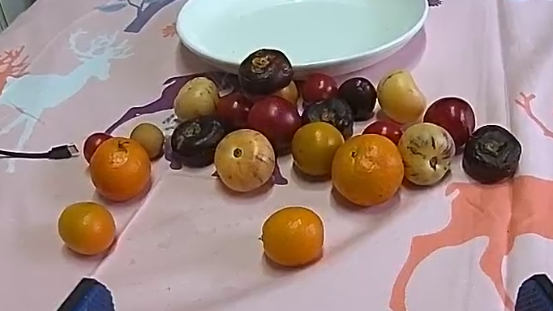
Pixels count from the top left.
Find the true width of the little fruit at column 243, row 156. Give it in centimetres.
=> about 4.2 centimeters
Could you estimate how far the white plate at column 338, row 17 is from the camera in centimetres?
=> about 53.2 centimeters
